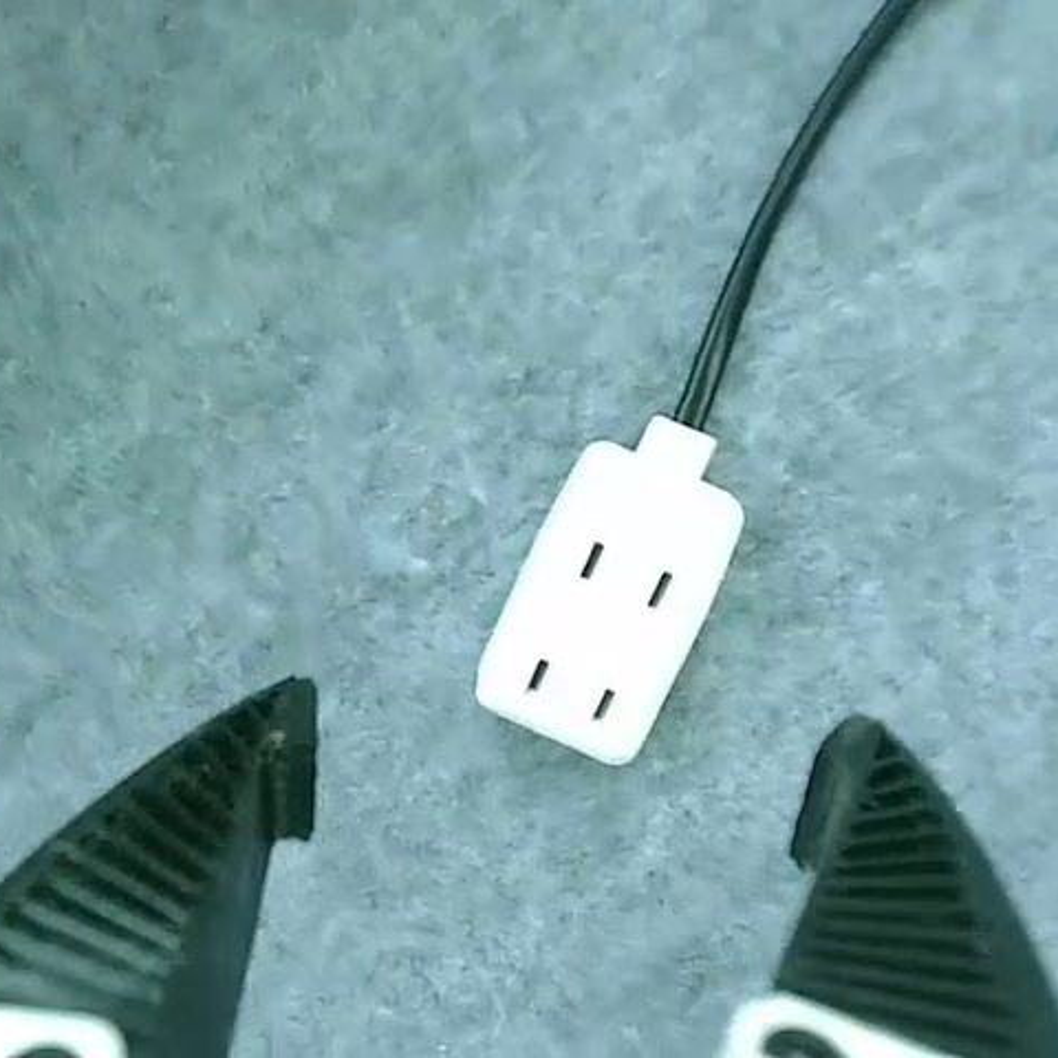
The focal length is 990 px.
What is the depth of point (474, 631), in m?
0.197
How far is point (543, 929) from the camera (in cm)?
20.4
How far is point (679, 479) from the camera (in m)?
0.162
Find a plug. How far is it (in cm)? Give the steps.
Location: (613, 594)
Endpoints: (546, 737), (689, 429)
Apparent size = √((689 − 546)² + (737 − 429)²) = 340 px
Actual size ≈ 5.8 cm
Distance from the camera = focal length × actual size / apparent size = 990 × 5.8 / 340 = 16.9 cm
